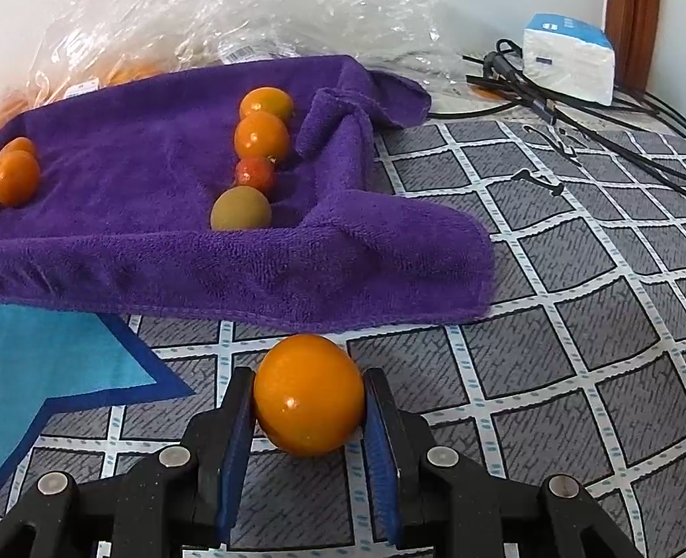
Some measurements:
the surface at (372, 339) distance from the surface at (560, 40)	32 centimetres
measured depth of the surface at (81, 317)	16 centimetres
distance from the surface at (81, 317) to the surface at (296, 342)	12 centimetres
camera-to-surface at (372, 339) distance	15 centimetres
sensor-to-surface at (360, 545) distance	10 centimetres
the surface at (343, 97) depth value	20 centimetres
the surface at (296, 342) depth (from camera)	11 centimetres
